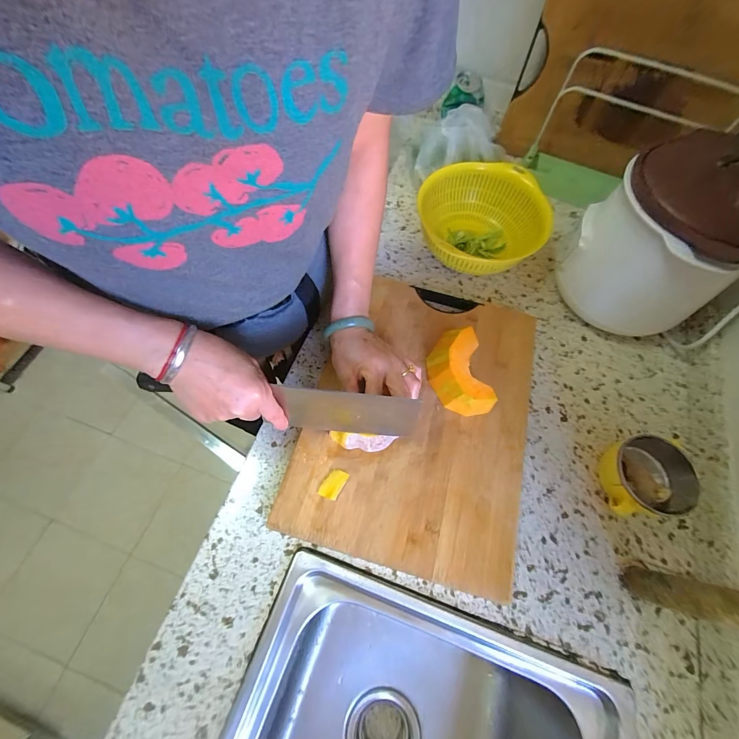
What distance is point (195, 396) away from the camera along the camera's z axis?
0.314 metres

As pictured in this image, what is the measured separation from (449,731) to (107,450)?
4.228 feet

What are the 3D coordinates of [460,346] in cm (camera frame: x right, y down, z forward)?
(12.4, -3.2, 45.4)

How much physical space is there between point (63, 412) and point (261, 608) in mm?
1334

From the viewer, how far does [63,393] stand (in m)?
1.265

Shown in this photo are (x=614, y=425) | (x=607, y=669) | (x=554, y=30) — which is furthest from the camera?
(x=554, y=30)

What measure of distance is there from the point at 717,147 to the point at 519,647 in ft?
2.021

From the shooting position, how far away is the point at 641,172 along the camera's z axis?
0.412 m

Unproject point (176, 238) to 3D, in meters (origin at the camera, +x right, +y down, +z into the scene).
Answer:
(-0.135, -0.091, 0.233)

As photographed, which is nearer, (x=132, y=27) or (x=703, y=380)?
(x=132, y=27)

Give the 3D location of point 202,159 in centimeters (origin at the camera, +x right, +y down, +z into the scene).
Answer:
(-9.9, -12.5, 19.9)

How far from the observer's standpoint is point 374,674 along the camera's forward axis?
0.533m

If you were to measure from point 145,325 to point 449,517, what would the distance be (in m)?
0.386

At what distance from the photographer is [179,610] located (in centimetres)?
37.9

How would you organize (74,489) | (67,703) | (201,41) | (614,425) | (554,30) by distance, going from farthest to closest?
(74,489)
(67,703)
(554,30)
(614,425)
(201,41)

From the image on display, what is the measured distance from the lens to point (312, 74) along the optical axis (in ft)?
0.635

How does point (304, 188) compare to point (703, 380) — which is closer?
point (304, 188)

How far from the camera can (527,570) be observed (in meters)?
0.410

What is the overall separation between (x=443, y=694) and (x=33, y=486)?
4.550 ft

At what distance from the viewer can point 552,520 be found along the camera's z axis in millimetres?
434

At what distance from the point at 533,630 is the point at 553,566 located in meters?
0.074

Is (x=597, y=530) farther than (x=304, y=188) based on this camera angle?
Yes

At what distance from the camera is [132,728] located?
0.339 m
